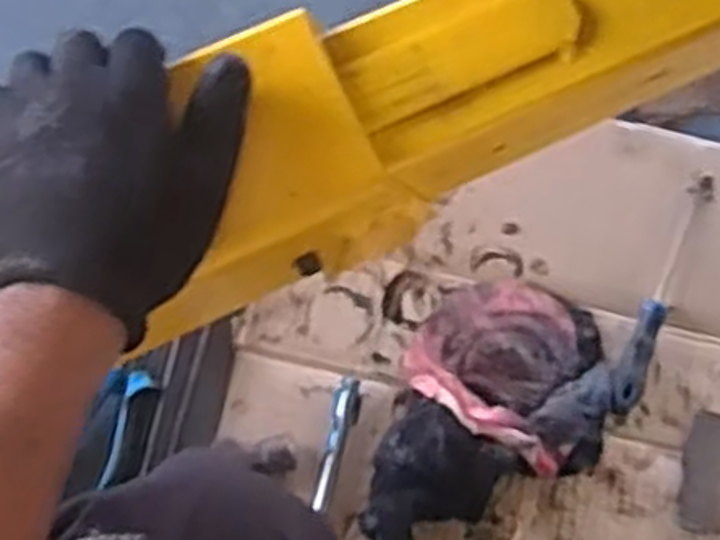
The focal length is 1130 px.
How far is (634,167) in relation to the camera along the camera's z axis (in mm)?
975

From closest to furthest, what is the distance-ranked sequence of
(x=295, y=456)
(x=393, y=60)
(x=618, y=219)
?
(x=393, y=60), (x=295, y=456), (x=618, y=219)

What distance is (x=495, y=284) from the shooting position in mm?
956

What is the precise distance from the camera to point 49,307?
16.52 inches

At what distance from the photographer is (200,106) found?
19.08 inches

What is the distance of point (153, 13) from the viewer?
3.342 ft

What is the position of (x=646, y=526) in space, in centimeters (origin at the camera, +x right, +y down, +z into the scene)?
(22.9, 20.6, 91.8)

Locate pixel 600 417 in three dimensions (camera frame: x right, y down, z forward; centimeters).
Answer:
(19.4, 11.9, 92.2)

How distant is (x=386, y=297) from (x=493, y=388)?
0.382ft

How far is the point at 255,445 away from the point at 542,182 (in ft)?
1.085

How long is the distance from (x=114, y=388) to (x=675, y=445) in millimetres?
459

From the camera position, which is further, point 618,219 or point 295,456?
point 618,219

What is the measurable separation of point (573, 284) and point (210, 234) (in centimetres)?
55.8

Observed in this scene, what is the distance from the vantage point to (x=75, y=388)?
16.62 inches

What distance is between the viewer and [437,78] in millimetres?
536

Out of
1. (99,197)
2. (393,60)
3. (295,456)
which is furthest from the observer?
(295,456)

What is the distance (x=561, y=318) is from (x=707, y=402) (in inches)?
5.50

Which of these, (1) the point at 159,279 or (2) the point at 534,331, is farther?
(2) the point at 534,331

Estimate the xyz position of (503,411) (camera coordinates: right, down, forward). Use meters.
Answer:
(0.114, 0.112, 0.904)

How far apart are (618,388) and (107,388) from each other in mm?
413

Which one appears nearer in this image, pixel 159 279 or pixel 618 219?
pixel 159 279

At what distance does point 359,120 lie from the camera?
522 mm

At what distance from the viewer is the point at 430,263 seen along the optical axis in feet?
3.157
